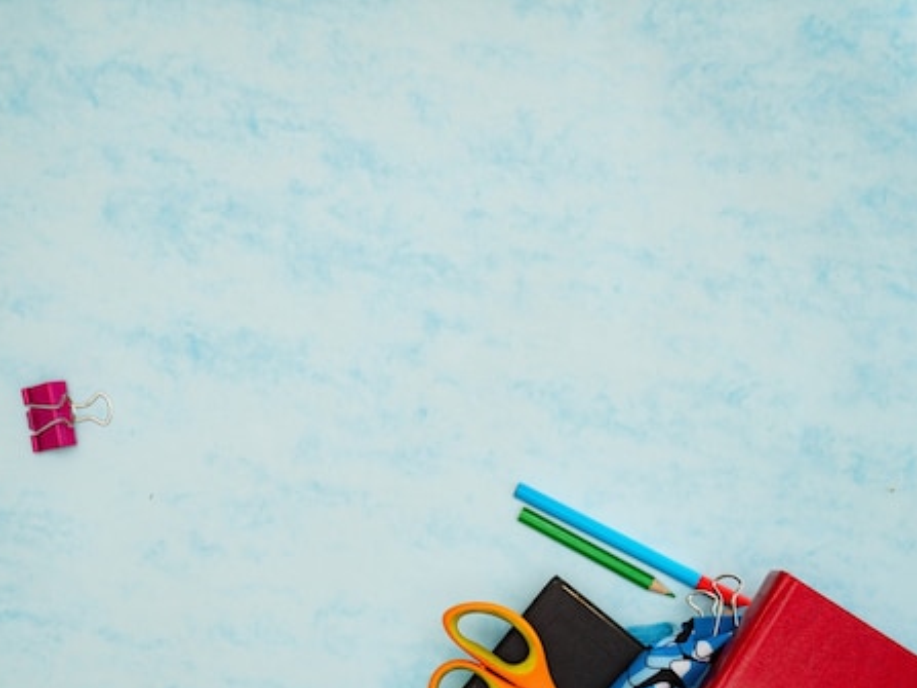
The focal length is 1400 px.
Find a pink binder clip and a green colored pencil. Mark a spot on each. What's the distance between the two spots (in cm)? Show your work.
Pink binder clip: pixel (58, 415), depth ≈ 79.0 cm
Green colored pencil: pixel (591, 551), depth ≈ 77.9 cm
Offset in the image plane ≈ 31.0 cm
Depth offset = 79.0 − 77.9 = 1.1 cm
Total distance = √(offset in the image plane² + depth offset²) = √(31.0² + 1.1²) = 31.0 cm
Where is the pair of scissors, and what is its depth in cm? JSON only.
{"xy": [503, 674], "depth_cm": 74.2}
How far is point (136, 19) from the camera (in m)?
0.812
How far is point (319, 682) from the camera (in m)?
0.785
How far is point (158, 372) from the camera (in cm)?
80.1
